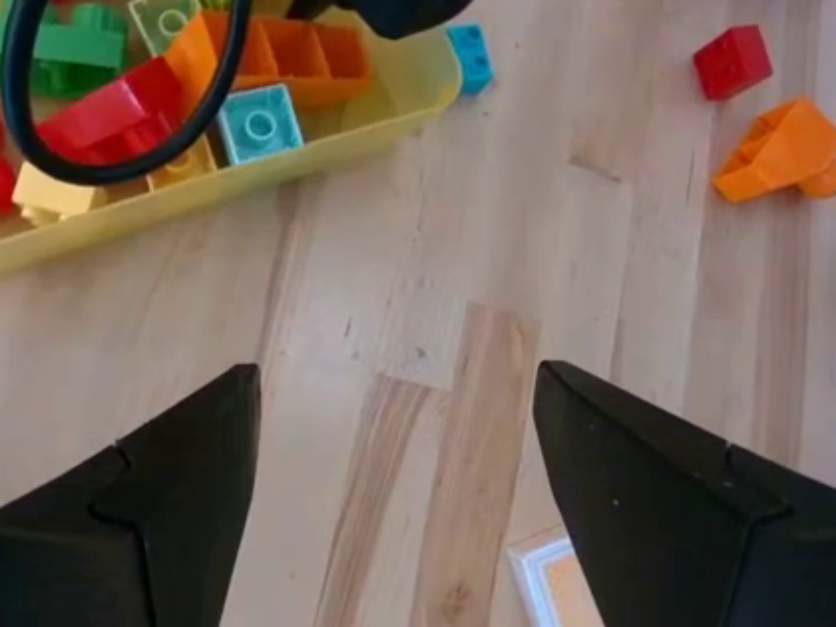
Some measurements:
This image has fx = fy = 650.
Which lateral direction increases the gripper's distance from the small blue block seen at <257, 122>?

right

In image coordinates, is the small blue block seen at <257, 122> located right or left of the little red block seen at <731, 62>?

left

